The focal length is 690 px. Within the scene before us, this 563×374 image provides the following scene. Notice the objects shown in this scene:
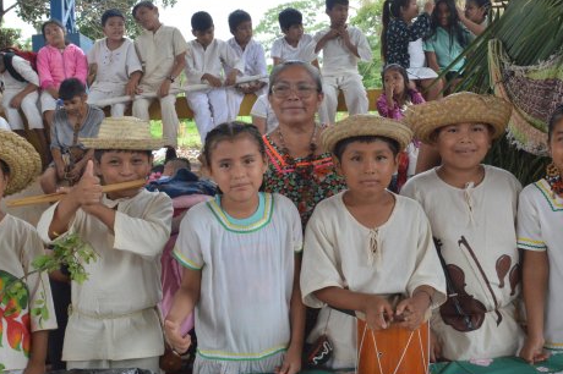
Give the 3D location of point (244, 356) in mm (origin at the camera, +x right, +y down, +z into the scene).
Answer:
(-133, 602, 2430)

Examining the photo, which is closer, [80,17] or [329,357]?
[329,357]

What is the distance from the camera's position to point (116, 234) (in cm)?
250

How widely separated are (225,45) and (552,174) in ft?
17.1

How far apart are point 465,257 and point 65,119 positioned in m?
4.07

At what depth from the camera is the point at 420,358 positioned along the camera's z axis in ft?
7.33

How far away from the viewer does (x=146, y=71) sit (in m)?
7.21

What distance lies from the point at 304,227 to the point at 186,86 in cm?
480

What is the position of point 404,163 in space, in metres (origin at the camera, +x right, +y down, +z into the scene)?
(0.70, -0.14, 4.03)

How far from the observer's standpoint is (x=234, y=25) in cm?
734

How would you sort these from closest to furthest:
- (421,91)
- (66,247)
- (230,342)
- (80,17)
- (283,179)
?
(66,247) → (230,342) → (283,179) → (421,91) → (80,17)

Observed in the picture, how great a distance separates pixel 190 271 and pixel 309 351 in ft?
1.71

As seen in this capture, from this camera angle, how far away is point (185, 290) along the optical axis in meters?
2.48

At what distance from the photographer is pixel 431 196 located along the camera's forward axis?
274 cm

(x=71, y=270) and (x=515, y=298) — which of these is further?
(x=515, y=298)

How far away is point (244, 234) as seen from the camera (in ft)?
8.10

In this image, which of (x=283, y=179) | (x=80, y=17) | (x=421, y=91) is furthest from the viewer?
(x=80, y=17)

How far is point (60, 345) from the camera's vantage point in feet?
10.3

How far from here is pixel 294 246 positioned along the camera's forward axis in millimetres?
2530

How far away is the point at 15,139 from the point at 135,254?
65cm

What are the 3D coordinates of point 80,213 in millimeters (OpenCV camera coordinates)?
(-810, 106, 2721)

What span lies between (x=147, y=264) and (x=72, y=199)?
0.44m

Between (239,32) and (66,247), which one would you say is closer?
(66,247)
